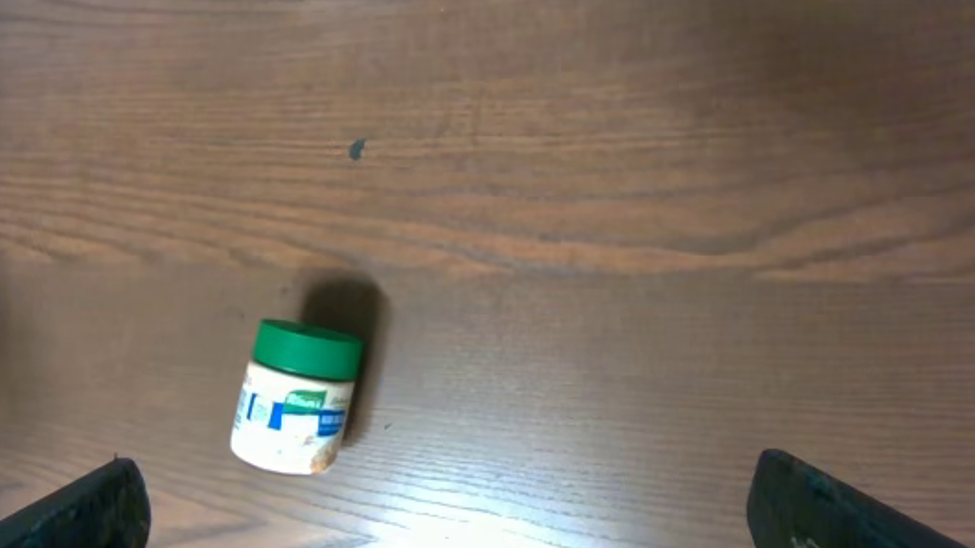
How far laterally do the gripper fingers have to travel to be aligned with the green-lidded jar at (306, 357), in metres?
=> 0.078 metres left
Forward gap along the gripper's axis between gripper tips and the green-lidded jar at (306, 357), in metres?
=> 0.230 metres
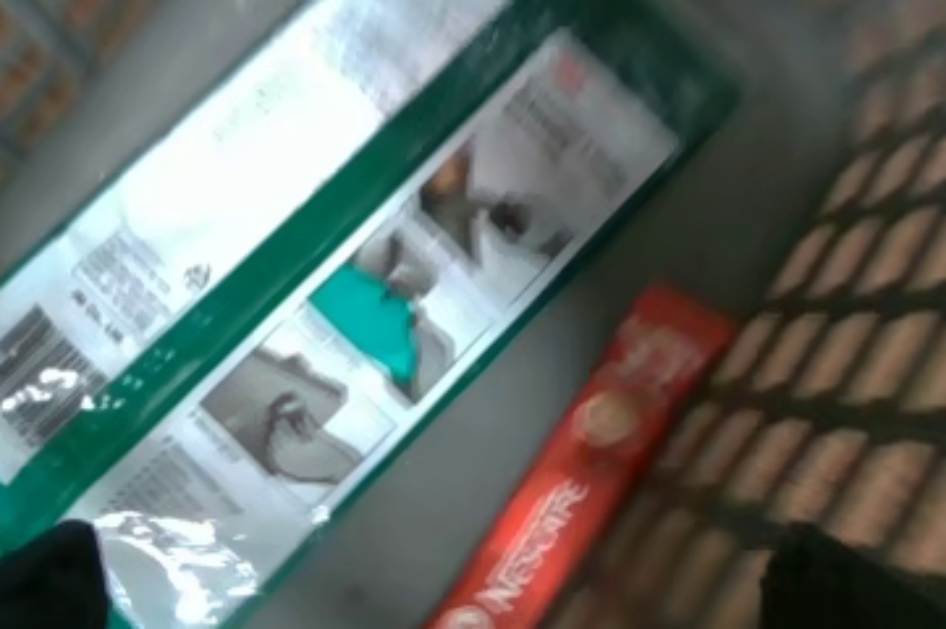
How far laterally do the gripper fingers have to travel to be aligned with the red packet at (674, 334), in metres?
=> 0.084 metres right
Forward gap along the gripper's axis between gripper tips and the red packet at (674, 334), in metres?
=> 0.180 metres
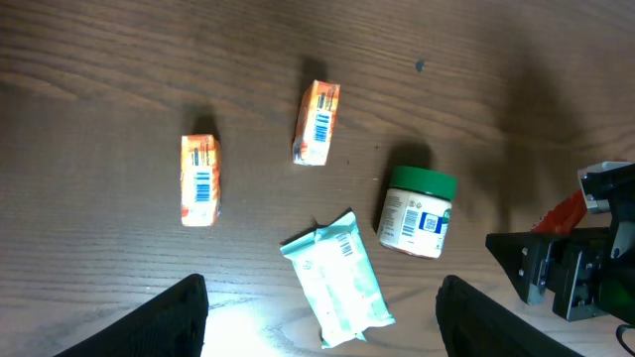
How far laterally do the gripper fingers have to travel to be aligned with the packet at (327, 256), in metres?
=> 0.009 metres right
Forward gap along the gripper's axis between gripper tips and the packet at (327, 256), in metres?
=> 0.189 metres
